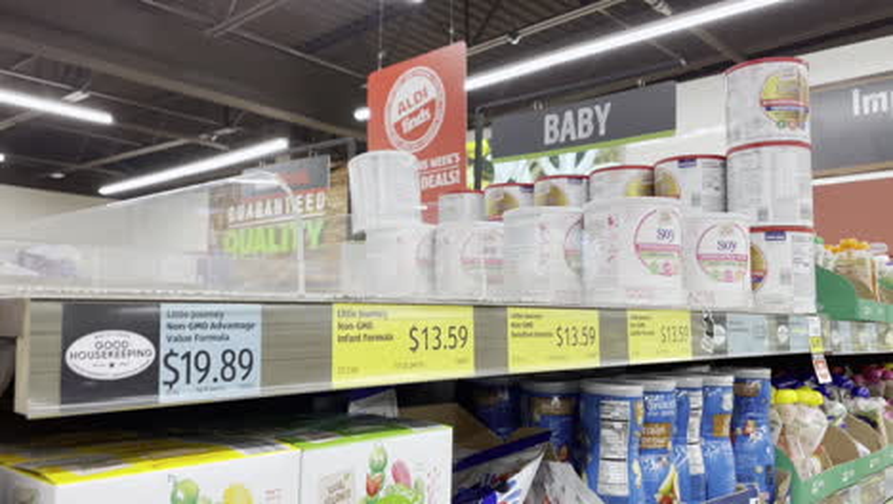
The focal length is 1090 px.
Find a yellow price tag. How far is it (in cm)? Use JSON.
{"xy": [401, 344], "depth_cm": 95.2}
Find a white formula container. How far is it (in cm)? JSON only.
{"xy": [634, 252], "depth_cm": 128.9}
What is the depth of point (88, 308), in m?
0.78
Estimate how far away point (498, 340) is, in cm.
103.7
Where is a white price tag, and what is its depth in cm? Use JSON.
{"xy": [208, 352], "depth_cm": 83.3}
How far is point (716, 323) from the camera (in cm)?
133.7
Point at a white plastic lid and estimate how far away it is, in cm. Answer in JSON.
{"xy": [632, 203], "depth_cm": 129.9}
